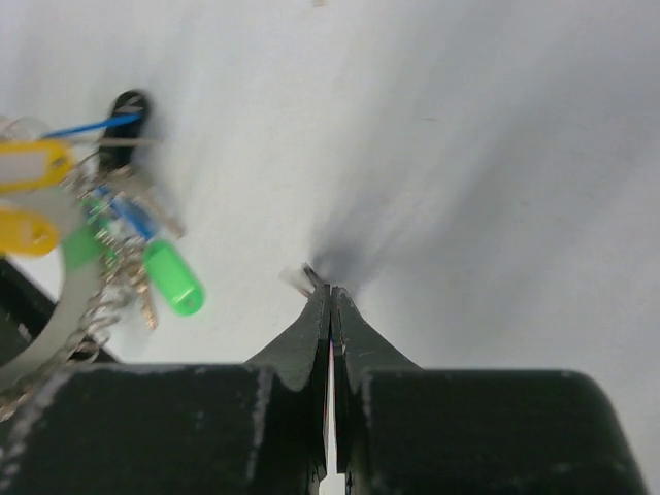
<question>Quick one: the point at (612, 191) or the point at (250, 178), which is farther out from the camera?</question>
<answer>The point at (250, 178), by depth.</answer>
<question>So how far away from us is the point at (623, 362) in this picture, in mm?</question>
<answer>Somewhere near 159mm.</answer>
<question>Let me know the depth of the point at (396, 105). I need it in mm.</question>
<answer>I'd estimate 176mm.</answer>
